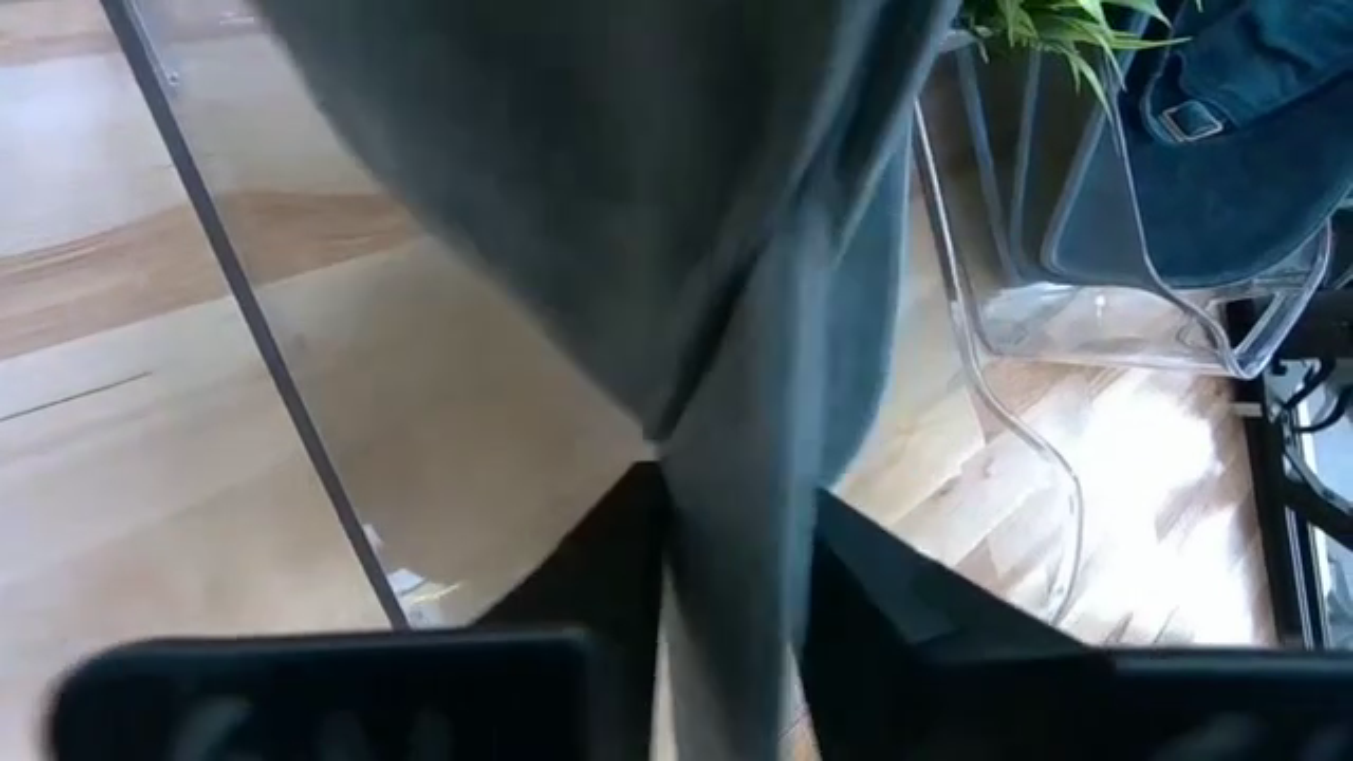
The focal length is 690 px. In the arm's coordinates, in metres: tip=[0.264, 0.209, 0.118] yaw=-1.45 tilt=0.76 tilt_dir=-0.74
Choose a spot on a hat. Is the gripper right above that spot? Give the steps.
Hat: at (730, 423)
Spot straight below the gripper: (484, 488)
Error right in the image ≈ -0.017 m (as if seen from straight overhead; perspective puts the point's pixel right of the landing spot)
Error up in the image ≈ 0.011 m
Image right, in the arm's axes = (cos(yaw), sin(yaw)) = (cos(-1.45), sin(-1.45)) = (0.121, -0.993)
Image up, in the arm's axes = (-sin(yaw), cos(yaw)) = (0.993, 0.121)
Move = error right × image right + error up × image up = -0.017 × (0.121, -0.993) + 0.011 × (0.993, 0.121) = (0.009, 0.018) m
Target = tip + move = (0.264, 0.209) + (0.009, 0.018) = (0.273, 0.227) m
Distance to move = √(0.009² + 0.018²) = 0.02012 m
Lined up (within 0.02 m)? 0.02012 ≥ 0.02, so no
